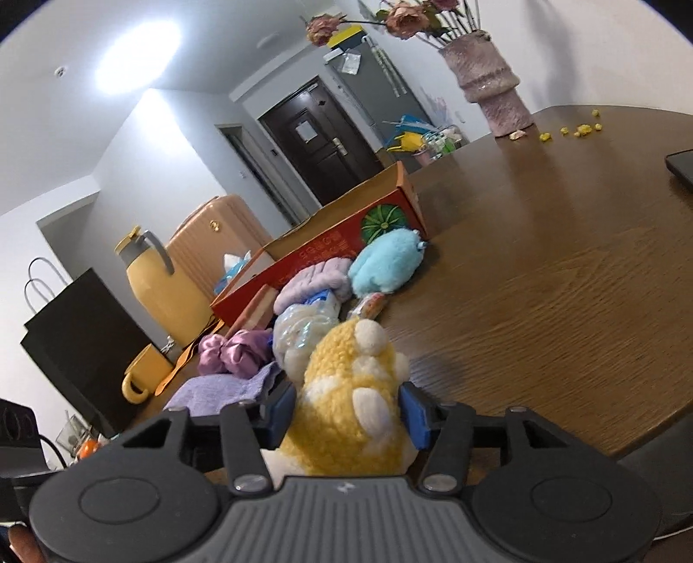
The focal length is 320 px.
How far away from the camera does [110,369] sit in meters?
0.579

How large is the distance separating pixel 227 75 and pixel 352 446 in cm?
466.1

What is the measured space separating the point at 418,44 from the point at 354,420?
6.698 feet

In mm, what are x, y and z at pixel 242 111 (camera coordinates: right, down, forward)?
(-1614, -3082, 4034)

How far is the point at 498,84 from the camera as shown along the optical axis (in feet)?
1.580

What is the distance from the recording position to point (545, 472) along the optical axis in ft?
0.173

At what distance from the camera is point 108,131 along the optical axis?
89.38 inches

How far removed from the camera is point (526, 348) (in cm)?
16.2

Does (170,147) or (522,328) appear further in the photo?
(170,147)

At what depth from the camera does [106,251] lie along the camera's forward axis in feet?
10.466

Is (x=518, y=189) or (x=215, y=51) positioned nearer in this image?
(x=518, y=189)

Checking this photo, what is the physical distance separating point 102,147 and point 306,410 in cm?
402.1

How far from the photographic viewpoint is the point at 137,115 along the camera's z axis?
233.1cm

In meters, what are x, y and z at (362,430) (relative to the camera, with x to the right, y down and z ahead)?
(0.005, 0.044, 0.114)

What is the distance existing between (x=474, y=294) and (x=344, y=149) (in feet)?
16.149

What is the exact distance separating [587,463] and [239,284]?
55.4 centimetres

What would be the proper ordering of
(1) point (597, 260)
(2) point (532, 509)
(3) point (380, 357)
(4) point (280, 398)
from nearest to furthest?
(2) point (532, 509) < (4) point (280, 398) < (3) point (380, 357) < (1) point (597, 260)

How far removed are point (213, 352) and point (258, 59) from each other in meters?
4.646

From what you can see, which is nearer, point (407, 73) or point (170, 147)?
point (407, 73)

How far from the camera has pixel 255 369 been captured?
32.3 centimetres

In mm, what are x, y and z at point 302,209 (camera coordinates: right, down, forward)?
(-649, -1463, 4378)

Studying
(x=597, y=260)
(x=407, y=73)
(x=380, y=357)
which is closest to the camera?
(x=380, y=357)

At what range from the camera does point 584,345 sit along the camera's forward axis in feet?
0.446
